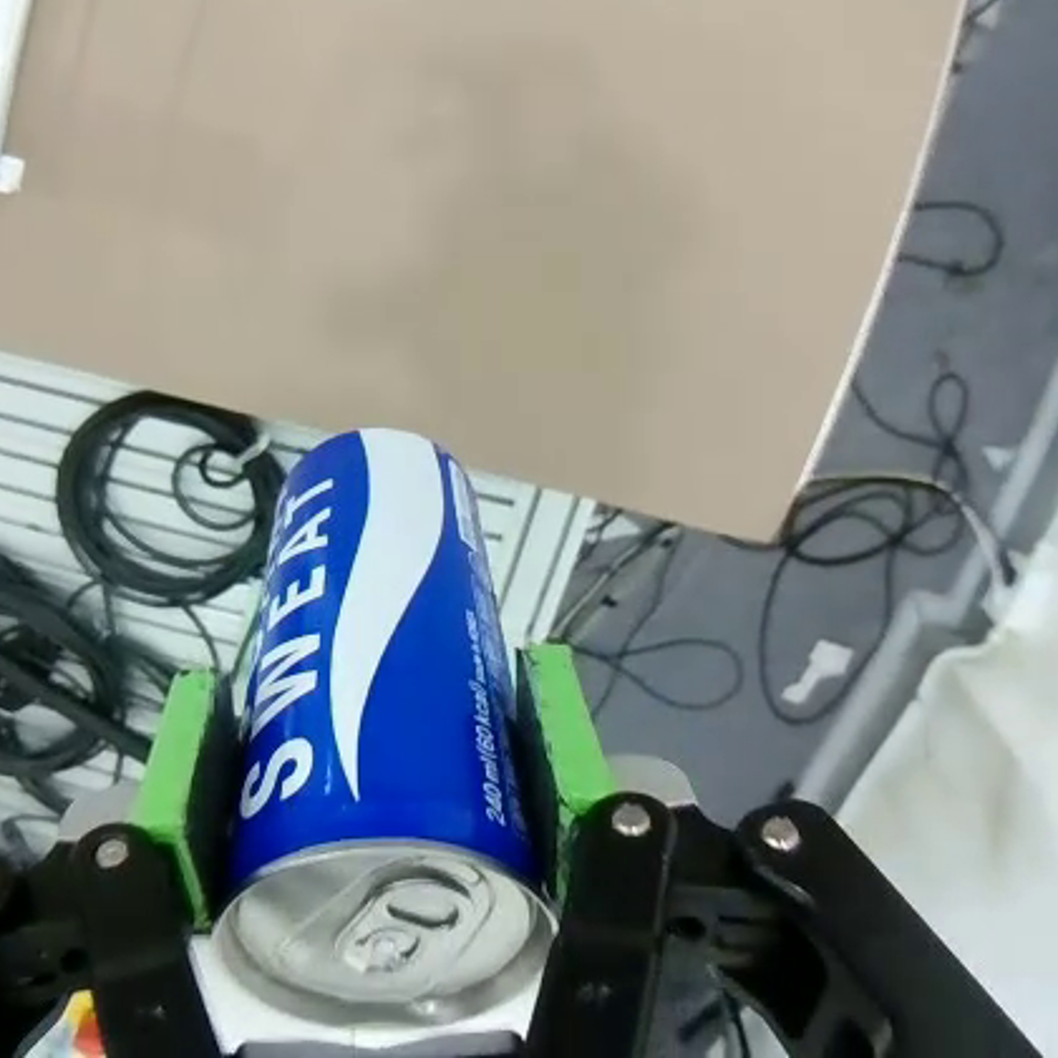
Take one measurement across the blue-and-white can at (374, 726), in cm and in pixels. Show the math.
Real span: about 4.1 cm
Edges: (243, 726), (510, 726)
Apparent span = 510 - 243 = 267 px
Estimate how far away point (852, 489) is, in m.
1.499
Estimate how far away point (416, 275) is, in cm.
47.4
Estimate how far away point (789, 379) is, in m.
0.493
